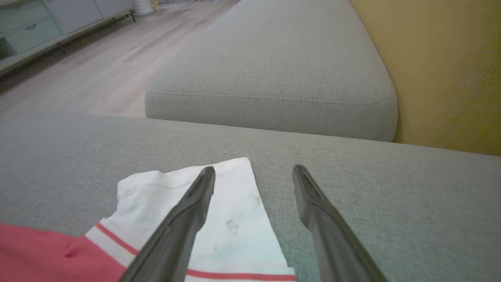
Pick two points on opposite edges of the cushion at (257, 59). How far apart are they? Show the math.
Physical span ≈ 48.9 cm
Endpoints: (180, 52), (387, 72)
Span in the image = √((387 − 180)² + (72 − 52)²) = 208 px
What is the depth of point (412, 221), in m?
0.146
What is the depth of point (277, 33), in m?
0.487
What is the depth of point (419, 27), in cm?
34.4
